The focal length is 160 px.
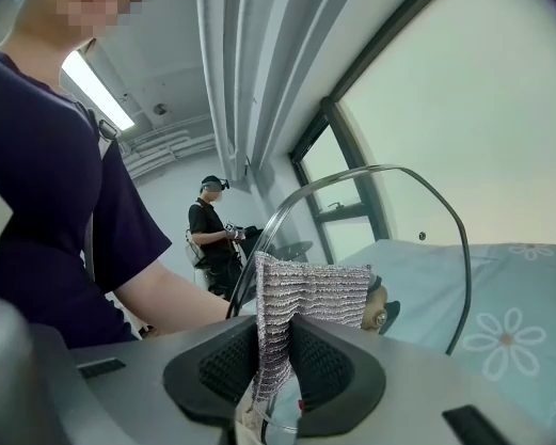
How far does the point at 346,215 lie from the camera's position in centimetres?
149.3

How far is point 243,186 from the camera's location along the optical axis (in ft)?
9.46

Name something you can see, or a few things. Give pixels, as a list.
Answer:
- grey-lilac knitted scrub cloth [304,298]

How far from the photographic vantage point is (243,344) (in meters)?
0.07

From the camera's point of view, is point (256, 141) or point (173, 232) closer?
point (256, 141)

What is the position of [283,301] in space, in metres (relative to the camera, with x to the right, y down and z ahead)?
(0.003, 0.049, 0.093)

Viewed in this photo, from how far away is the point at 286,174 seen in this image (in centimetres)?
202.3

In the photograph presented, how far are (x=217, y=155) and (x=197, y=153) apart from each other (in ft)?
1.22

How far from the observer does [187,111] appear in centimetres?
222.8

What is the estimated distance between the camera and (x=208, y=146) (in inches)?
101.73

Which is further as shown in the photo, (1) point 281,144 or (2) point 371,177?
(1) point 281,144

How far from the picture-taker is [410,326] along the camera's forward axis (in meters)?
0.23

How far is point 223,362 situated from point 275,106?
1701 mm

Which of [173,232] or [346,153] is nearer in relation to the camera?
[346,153]

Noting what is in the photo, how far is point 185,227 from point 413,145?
308.0 cm

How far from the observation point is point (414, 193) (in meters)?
0.82

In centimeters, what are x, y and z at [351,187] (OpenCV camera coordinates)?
(65.4, -32.0, 135.6)

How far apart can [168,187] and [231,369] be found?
326.7 centimetres
